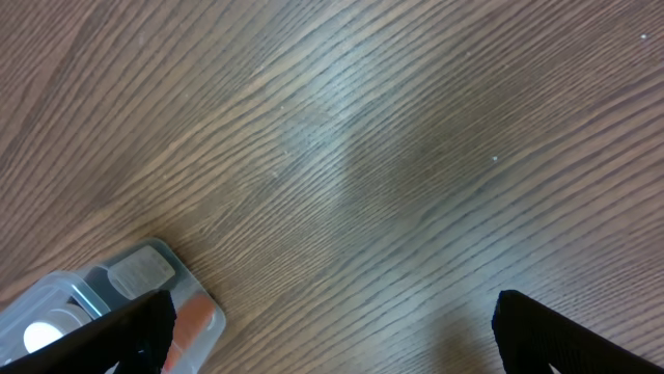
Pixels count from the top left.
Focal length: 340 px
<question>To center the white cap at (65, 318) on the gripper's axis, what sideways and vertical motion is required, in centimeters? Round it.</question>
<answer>left: 17, down: 9</answer>
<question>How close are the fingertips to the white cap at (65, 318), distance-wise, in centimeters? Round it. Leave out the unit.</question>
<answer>21</answer>
